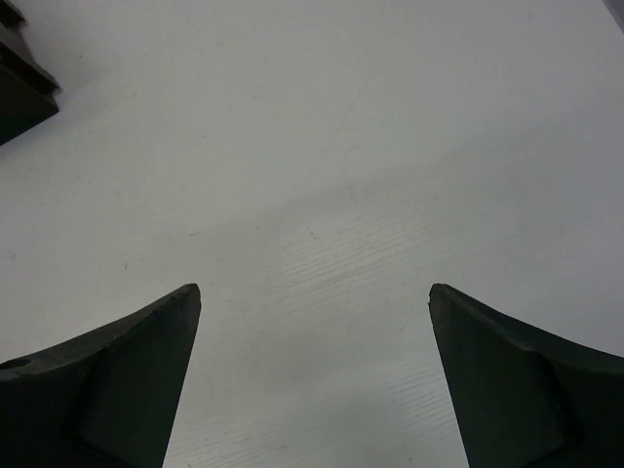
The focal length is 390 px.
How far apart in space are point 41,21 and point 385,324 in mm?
423

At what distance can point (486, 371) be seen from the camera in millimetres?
101

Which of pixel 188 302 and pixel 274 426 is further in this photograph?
pixel 274 426

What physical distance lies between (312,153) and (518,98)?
0.567 ft

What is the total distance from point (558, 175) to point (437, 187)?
0.09m

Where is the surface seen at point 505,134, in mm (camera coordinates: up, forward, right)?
(84, 303, 148)

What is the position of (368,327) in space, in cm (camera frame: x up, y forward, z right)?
(-6.4, 28.2, 3.5)

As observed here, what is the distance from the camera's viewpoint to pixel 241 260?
0.30m

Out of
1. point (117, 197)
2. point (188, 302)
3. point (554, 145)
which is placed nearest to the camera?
point (188, 302)

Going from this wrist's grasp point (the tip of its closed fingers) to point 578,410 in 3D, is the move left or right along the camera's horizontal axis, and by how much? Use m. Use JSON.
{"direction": "right", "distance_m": 0.046}

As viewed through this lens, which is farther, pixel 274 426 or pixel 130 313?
pixel 130 313

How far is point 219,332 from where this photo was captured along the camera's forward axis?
0.29m

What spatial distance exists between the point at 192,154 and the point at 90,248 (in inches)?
4.47

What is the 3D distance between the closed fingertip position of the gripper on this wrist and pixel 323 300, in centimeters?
14.2

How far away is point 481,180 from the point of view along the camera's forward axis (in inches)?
11.69

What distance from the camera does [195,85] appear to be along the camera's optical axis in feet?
1.10

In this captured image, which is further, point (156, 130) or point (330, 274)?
point (156, 130)

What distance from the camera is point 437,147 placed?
0.31m

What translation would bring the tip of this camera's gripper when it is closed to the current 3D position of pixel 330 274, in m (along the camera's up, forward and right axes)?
(-0.008, 0.143, 0.009)

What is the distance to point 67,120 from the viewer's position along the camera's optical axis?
1.112ft

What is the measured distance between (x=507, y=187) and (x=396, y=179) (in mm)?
85

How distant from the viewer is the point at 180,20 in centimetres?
35.1

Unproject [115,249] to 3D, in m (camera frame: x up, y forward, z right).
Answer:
(-0.007, 0.310, -0.166)

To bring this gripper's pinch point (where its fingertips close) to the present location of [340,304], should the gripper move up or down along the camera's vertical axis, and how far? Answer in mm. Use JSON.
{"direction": "down", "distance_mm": 30}

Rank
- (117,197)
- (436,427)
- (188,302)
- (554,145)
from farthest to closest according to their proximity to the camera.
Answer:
(117,197) > (554,145) > (436,427) > (188,302)

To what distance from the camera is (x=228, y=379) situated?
11.10 inches

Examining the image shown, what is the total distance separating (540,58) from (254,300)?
0.30 m
